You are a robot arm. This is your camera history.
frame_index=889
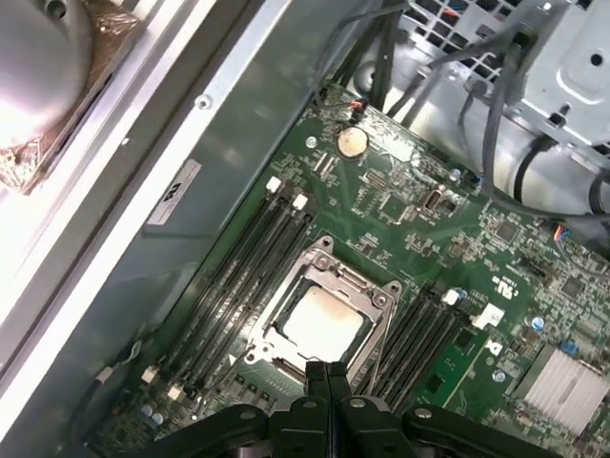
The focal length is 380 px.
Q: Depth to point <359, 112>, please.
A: 25.0 cm
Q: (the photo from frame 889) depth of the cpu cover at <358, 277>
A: 25.3 cm
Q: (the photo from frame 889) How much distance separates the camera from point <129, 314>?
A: 19.5 cm
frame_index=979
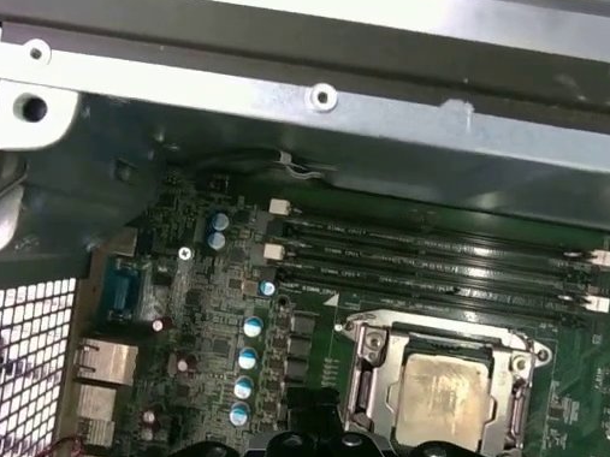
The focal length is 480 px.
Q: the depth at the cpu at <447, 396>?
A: 22.3 cm
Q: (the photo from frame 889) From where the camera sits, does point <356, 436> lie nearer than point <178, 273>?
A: Yes
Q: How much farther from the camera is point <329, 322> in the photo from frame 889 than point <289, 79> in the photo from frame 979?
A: 16.9 cm
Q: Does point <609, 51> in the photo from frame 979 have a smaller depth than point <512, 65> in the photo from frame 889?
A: No
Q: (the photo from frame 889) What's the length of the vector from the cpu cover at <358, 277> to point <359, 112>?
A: 10.9 cm
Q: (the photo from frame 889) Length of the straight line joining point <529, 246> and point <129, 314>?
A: 25.6 cm
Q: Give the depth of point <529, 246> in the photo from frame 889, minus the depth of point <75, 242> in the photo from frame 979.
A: 11.3 cm
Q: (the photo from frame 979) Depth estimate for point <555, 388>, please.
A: 23.3 cm
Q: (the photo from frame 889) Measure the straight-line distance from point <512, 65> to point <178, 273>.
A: 22.0 cm
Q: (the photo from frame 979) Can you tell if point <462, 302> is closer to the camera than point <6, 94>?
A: No
